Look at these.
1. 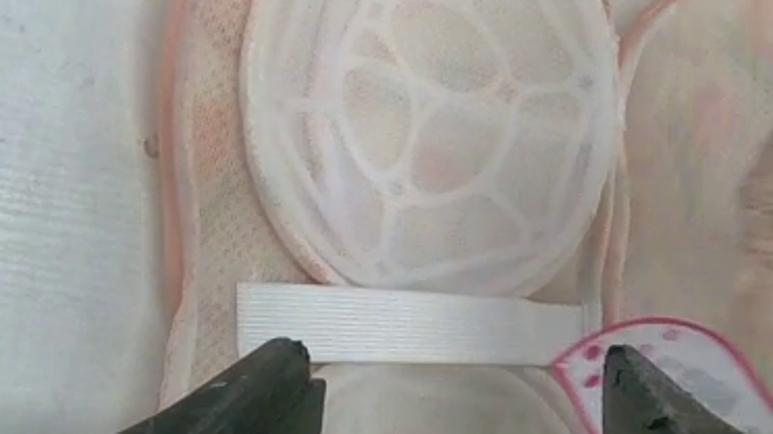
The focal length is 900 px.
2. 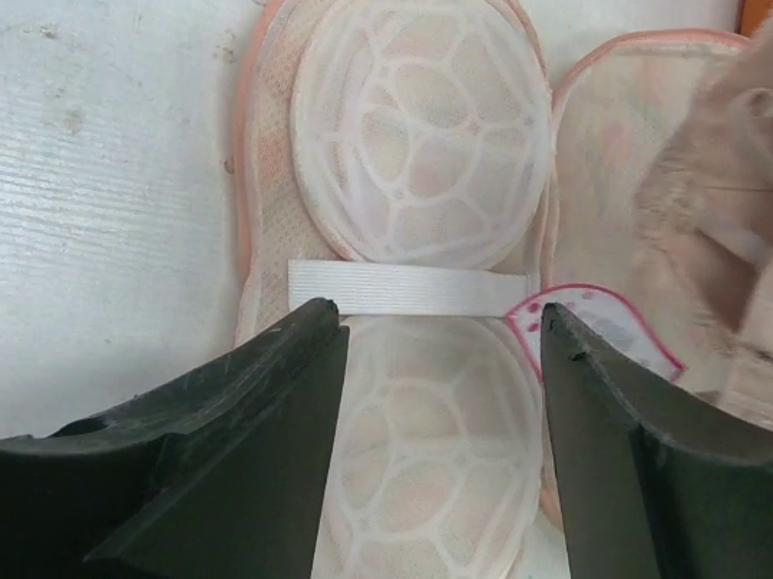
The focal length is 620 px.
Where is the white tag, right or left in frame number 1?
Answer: right
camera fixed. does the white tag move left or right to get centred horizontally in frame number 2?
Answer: left
